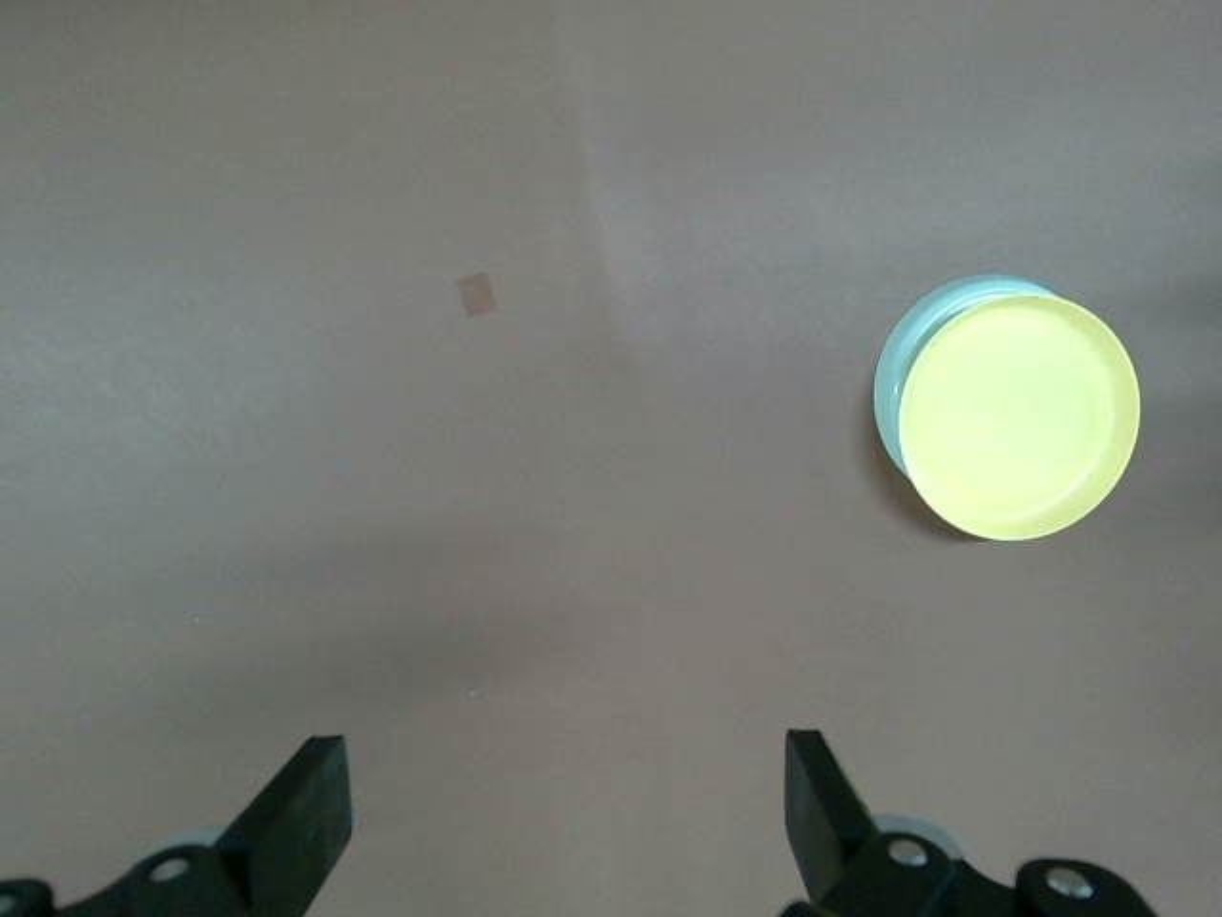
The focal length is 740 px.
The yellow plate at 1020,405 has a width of 18.0 cm.
